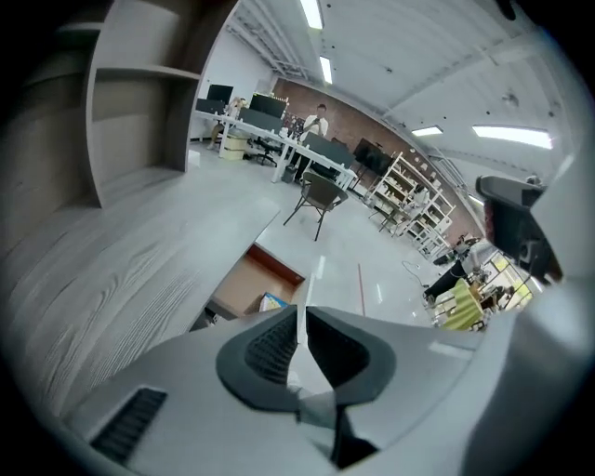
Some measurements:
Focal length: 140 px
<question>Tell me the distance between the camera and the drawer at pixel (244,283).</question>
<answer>About 0.35 m.</answer>
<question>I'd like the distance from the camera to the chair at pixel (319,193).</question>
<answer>Depth: 1.36 m.</answer>
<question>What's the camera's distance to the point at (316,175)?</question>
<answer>It's about 1.23 m away.</answer>
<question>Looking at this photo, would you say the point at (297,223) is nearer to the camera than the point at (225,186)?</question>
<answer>No</answer>
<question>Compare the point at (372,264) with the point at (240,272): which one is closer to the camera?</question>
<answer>Closer: the point at (240,272)</answer>
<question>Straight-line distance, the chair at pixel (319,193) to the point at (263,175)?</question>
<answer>Close to 1.63 m.</answer>
